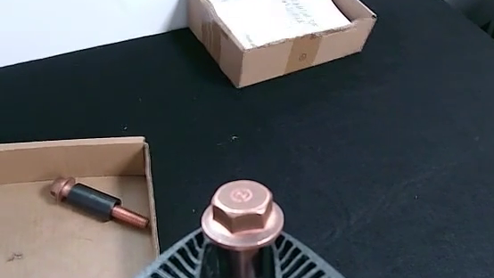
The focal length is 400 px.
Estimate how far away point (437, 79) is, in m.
0.548
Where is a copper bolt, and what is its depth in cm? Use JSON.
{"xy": [242, 220], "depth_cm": 11.2}
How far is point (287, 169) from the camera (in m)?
0.414
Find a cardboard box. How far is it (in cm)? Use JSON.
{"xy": [246, 67], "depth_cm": 45.5}
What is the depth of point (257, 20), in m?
0.485
